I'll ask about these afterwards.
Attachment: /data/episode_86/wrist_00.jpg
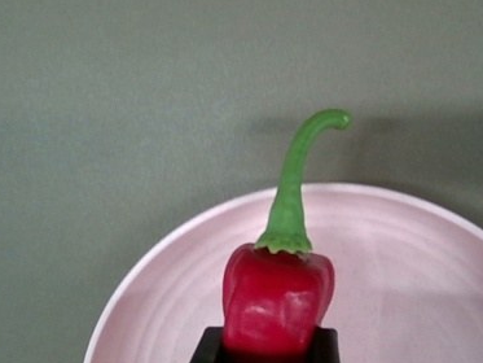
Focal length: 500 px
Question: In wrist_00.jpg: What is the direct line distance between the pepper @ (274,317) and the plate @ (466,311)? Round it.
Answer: 4 inches.

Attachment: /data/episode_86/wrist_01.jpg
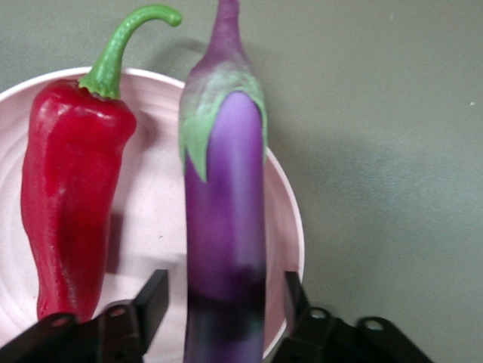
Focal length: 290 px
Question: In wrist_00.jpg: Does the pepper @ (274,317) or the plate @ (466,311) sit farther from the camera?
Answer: The plate.

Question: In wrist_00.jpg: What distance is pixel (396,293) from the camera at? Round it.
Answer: 8 inches.

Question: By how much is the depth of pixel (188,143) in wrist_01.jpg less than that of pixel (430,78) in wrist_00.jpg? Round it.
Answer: 3 inches.

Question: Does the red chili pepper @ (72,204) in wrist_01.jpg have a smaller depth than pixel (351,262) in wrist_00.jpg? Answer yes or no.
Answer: Yes.

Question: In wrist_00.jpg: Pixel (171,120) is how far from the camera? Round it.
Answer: 8 inches.

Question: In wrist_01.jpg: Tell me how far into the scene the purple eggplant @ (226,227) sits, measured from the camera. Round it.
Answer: 4 inches.

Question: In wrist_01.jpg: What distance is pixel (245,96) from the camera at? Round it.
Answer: 4 inches.

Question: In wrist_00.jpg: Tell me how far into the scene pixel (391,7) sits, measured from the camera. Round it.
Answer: 8 inches.

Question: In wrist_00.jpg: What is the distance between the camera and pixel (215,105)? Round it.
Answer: 8 inches.

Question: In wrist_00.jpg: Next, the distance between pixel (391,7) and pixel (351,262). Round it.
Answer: 4 inches.

